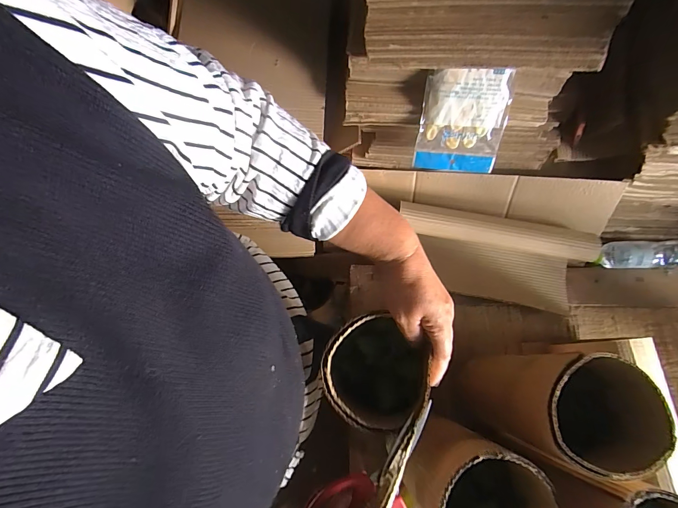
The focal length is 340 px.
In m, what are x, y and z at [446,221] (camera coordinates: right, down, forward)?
(0.206, -0.062, 0.647)

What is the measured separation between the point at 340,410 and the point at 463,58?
49.7 cm

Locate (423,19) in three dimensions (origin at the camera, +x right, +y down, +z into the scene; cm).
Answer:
(11.5, -31.8, 45.7)

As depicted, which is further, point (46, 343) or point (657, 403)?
point (657, 403)

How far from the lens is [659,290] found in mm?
701

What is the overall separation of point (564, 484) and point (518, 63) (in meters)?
0.535

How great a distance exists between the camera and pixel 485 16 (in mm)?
443

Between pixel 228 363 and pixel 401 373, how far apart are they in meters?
0.257

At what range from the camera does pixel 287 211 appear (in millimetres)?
331

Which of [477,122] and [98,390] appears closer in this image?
[98,390]

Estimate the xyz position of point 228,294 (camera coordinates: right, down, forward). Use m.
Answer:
(-0.064, 0.024, 0.195)

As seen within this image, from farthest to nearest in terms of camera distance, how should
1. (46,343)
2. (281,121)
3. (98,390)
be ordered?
(281,121)
(98,390)
(46,343)

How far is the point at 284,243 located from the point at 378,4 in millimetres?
443

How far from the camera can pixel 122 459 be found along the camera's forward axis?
14.7cm

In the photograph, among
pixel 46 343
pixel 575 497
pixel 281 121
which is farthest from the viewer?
pixel 575 497

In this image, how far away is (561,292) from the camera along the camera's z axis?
0.703m

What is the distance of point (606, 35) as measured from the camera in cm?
44.2

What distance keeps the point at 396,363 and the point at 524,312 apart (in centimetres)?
43.8

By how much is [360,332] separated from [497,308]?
0.428 meters

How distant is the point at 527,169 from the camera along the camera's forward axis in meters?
0.643

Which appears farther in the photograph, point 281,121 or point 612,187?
point 612,187

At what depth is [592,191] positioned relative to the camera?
63.1cm

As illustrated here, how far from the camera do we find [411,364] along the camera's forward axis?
389mm
